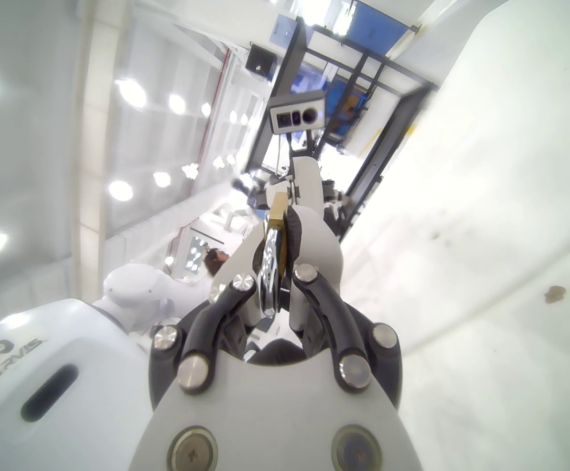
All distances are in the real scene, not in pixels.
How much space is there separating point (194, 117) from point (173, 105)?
1.973ft

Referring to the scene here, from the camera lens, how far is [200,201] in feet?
17.688

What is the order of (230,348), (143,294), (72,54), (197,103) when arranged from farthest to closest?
(197,103) → (72,54) → (143,294) → (230,348)

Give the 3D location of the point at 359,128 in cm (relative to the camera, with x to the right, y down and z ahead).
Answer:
(152.8, -194.4, 412.8)

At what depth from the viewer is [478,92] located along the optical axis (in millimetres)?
295

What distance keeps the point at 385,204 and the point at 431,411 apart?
346 mm

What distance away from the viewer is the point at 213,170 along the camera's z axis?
5404 millimetres

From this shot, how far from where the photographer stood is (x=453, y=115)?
0.337 m

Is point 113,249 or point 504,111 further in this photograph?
point 113,249

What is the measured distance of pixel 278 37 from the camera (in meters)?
3.149

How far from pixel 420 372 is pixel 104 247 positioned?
4.612 m

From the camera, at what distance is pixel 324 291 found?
0.081 metres

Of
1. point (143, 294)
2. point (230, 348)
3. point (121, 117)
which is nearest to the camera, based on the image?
point (230, 348)

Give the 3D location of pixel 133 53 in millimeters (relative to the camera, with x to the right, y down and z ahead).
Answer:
(-2024, -2391, 2754)

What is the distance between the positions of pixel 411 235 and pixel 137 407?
44.6 cm

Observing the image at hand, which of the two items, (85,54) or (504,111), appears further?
(85,54)

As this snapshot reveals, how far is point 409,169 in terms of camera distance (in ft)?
1.332

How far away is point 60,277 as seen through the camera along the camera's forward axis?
331.3 cm

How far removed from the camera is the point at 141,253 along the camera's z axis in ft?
14.440

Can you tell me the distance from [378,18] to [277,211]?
4069 millimetres

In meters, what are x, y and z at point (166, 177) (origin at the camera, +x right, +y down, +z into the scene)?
(-2.339, -1.035, 4.351)

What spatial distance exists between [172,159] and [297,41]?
4.045 metres

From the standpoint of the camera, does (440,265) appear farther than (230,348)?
Yes
